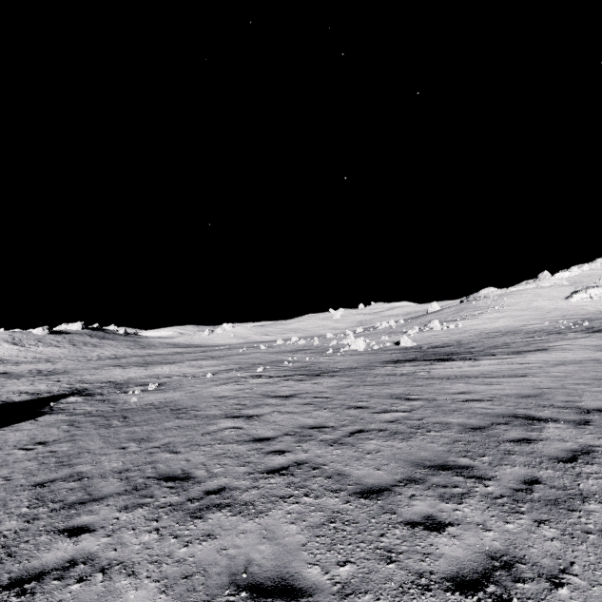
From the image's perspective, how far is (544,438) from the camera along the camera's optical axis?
701 cm

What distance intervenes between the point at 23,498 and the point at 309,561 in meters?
6.84

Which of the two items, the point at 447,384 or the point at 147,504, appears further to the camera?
the point at 447,384

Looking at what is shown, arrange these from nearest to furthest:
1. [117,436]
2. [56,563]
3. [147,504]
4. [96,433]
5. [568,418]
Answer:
[56,563] < [147,504] < [568,418] < [117,436] < [96,433]

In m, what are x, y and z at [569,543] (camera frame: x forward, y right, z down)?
(3.88, 3.40, 3.09)

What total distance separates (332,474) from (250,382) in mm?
13818

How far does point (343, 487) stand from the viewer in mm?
5719

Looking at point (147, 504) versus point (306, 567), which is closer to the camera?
point (306, 567)

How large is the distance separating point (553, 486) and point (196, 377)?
23.8 metres

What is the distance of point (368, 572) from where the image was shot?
372 centimetres

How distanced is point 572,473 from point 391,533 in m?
3.73

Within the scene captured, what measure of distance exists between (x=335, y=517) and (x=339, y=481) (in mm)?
1119

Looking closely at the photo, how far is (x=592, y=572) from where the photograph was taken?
3.43 meters

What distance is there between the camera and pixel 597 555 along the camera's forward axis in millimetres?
3654

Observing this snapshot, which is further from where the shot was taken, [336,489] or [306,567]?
[336,489]

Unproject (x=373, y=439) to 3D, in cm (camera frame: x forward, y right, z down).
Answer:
(790, 187, 363)

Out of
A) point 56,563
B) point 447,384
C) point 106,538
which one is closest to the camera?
point 56,563

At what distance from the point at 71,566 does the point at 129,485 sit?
8.01ft

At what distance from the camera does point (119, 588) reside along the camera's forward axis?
12.7ft

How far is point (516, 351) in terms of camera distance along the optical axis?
22536mm

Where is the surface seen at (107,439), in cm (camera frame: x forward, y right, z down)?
(1050, -668, 484)

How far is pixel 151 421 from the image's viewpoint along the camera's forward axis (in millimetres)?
12319

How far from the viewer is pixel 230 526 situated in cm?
489
